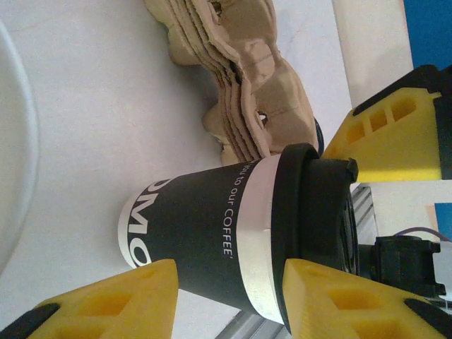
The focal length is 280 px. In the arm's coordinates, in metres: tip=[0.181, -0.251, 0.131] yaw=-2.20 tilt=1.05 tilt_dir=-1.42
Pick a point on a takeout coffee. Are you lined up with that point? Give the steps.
Takeout coffee: pixel (205, 226)
Where the gripper would land, going straight down: (81, 254)
Offset right in the image: about 0.014 m
Offset up in the image: about 0.015 m
Image right, in the arm's axes = (cos(yaw), sin(yaw)) = (cos(-2.20), sin(-2.20)) = (-0.589, -0.808)
Image up, in the arm's axes = (-sin(yaw), cos(yaw)) = (0.808, -0.589)
Move = offset right * image right + offset up * image up = 0.014 * (-0.589, -0.808) + 0.015 * (0.808, -0.589) = (0.004, -0.020) m
New position = tip + move = (0.181, -0.251) + (0.004, -0.020) = (0.185, -0.271) m
Distance to move = sqrt(0.004^2 + (-0.020)^2) = 0.02040 m
Lined up (within 0.02 m)? 0.02040 >= 0.02, so no
